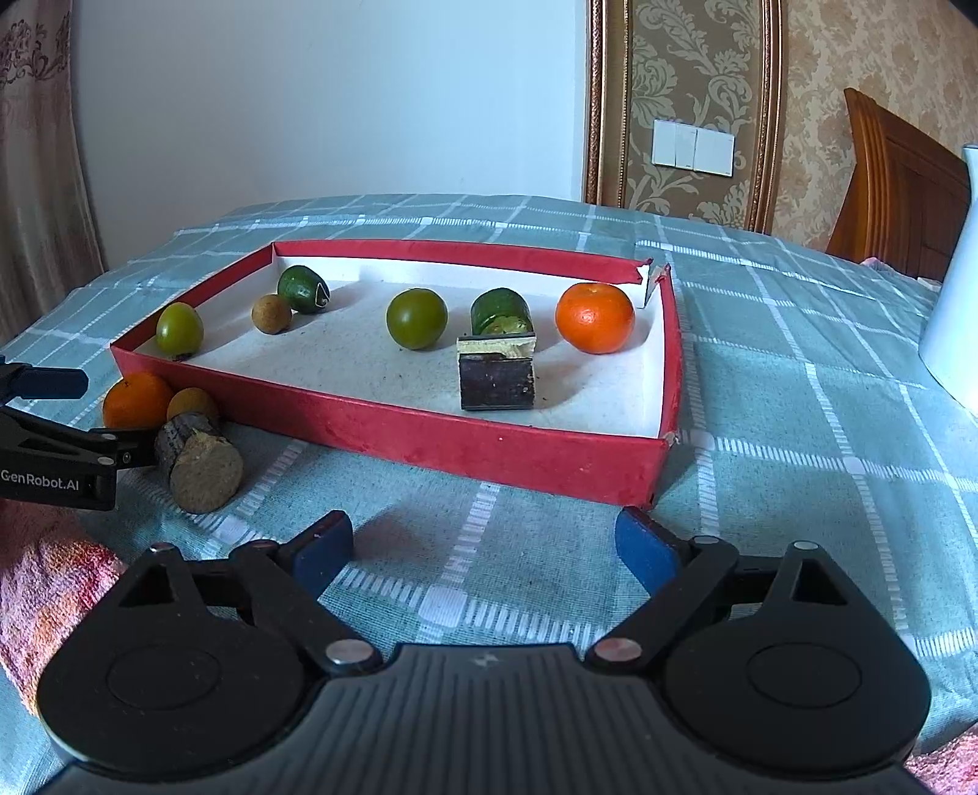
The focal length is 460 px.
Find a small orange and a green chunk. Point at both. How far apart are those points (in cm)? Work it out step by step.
Small orange: pixel (595, 317), depth: about 23.9 cm
Green chunk: pixel (500, 312), depth: about 23.7 cm
Difference across the image: about 5.1 cm
Depth difference = 23.9 - 23.7 = 0.2 cm
Total distance = sqrt(difference across the image^2 + depth difference^2) = sqrt(5.1^2 + 0.2^2) = 5.1 cm
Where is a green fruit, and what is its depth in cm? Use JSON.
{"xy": [179, 329], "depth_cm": 24.5}
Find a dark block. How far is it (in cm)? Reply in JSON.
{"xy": [497, 380], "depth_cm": 19.5}
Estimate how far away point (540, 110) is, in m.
0.752
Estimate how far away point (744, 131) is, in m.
0.670
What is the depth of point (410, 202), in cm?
60.7
